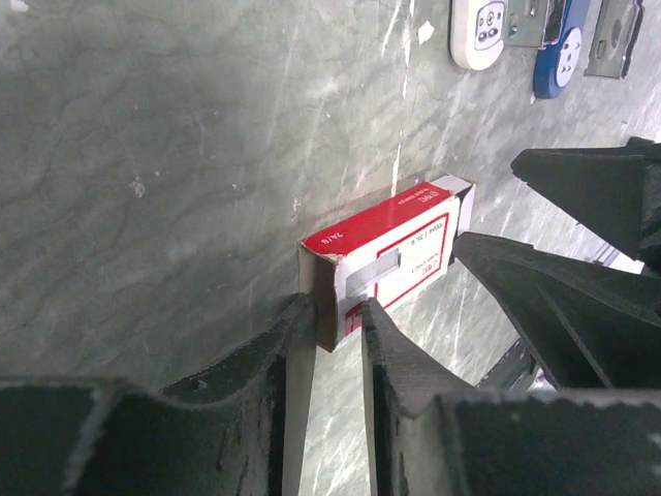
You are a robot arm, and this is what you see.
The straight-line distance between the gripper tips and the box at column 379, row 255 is 2 centimeters.
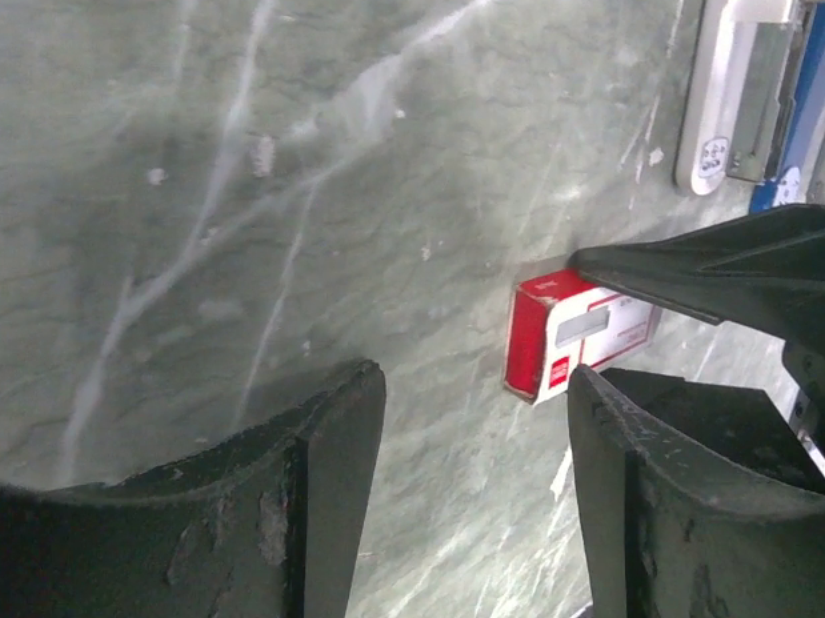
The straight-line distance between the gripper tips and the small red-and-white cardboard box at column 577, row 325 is 5 centimeters.
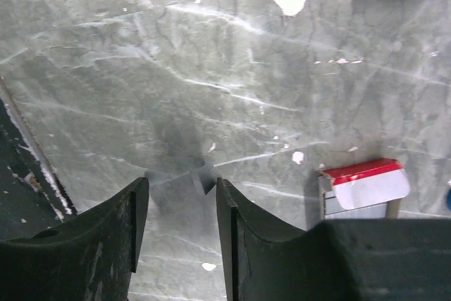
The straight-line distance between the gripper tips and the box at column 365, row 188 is 9 centimeters.
